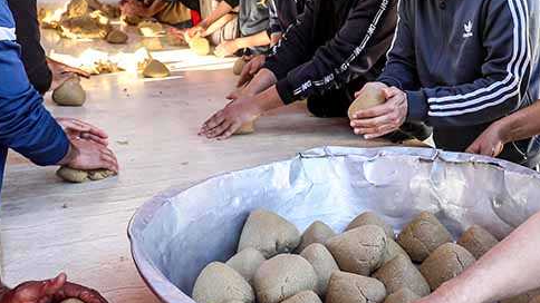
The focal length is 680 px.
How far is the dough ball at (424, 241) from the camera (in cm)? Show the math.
Endpoints: (404, 250), (441, 222)
True size ≈ 8.6 cm
Size in the image = √((441 - 404)² + (250 - 222)²) = 46 px
Distance = focal length · true size / size in the image = 680 · 8.6 / 46 = 127.1 cm
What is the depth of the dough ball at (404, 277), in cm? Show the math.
Endpoints: (390, 259), (420, 297)
True size ≈ 7.9 cm
Size in the image = √((420 - 390)² + (297 - 259)²) = 48 px
Distance = focal length · true size / size in the image = 680 · 7.9 / 48 = 111.9 cm
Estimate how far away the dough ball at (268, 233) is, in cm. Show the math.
Endpoints: (239, 236), (301, 236)
True size ≈ 11.5 cm
Size in the image = 301 - 239 = 62 px
Distance = focal length · true size / size in the image = 680 · 11.5 / 62 = 126.1 cm
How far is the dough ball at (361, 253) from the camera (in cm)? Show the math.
Endpoints: (326, 242), (389, 242)
True size ≈ 10.9 cm
Size in the image = 389 - 326 = 63 px
Distance = focal length · true size / size in the image = 680 · 10.9 / 63 = 117.7 cm
